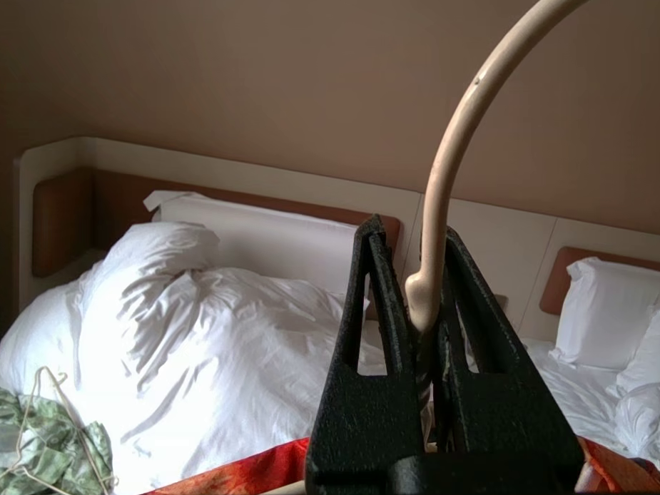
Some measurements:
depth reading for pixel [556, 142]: 5.1 feet
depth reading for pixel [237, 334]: 3.4 feet
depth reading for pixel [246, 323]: 3.5 feet
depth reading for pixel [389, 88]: 4.9 feet
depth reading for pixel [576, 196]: 5.4 feet
